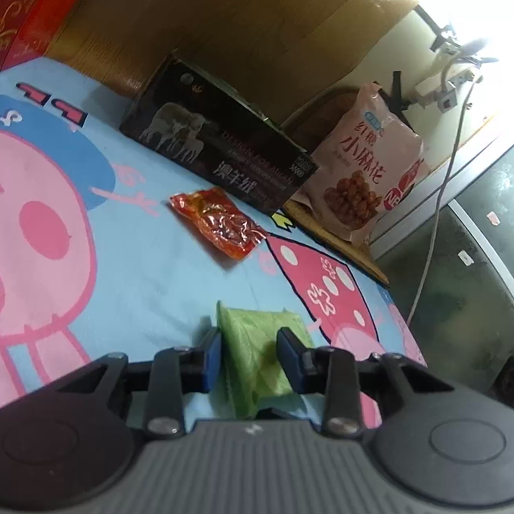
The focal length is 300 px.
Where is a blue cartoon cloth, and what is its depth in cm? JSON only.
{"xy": [57, 255], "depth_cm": 12.1}
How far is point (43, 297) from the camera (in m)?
0.104
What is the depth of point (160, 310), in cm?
15.0
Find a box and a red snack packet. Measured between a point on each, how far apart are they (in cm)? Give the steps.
Box: pixel (190, 116), depth ~ 24.3 cm
Red snack packet: pixel (230, 230), depth ~ 23.9 cm
Gap across the image ~ 11.2 cm
Depth gap = 24.3 - 23.9 = 0.4 cm
Straight-line distance = sqrt(gap across the image**2 + depth gap**2) = sqrt(11.2**2 + 0.4**2) = 11.2 cm
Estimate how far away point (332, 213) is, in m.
0.472
